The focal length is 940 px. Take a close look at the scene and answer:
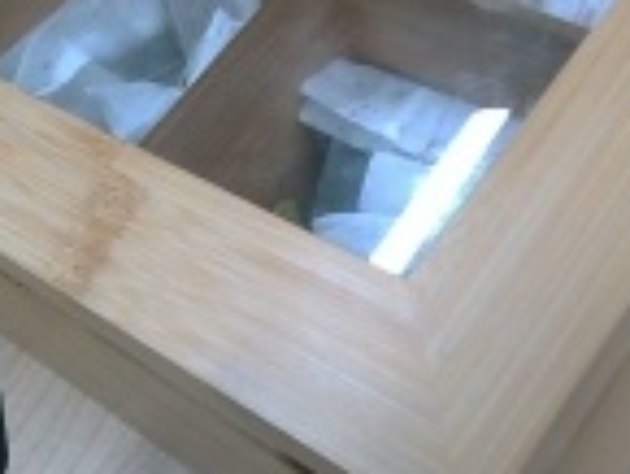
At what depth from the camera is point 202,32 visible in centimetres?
20.6

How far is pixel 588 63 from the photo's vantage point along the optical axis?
0.416ft

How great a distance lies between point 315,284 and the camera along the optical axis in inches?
4.61

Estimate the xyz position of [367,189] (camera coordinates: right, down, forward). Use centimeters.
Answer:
(0.9, -0.8, 16.9)

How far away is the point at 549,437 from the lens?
10.3 centimetres

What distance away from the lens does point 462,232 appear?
0.117 m

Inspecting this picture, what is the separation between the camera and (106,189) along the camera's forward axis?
13.4 cm

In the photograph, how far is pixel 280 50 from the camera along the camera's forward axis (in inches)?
6.72

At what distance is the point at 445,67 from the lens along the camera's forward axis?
0.562 ft

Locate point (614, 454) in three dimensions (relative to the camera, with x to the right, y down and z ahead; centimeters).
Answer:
(5.1, 3.7, 15.8)

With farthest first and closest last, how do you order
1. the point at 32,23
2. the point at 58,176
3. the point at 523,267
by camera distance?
1. the point at 32,23
2. the point at 58,176
3. the point at 523,267

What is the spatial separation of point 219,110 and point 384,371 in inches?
2.81

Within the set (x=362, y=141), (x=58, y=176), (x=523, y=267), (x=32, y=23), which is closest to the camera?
(x=523, y=267)

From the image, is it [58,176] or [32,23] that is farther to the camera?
[32,23]

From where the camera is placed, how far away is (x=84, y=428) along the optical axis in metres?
0.214

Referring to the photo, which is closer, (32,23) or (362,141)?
(362,141)

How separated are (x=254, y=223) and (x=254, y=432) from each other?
27mm

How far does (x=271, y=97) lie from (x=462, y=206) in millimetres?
64

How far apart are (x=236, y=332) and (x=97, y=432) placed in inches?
4.32

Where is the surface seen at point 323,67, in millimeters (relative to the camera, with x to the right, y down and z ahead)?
(1, -31, 180)
